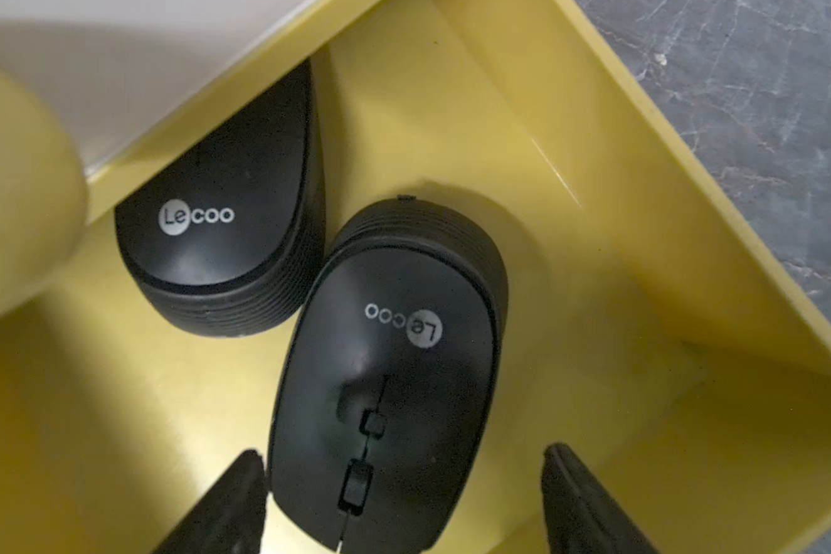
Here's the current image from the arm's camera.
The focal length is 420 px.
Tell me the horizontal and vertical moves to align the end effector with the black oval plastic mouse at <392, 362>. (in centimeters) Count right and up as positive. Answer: (-0.1, +1.8)
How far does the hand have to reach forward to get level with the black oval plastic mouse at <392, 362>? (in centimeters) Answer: 1.6
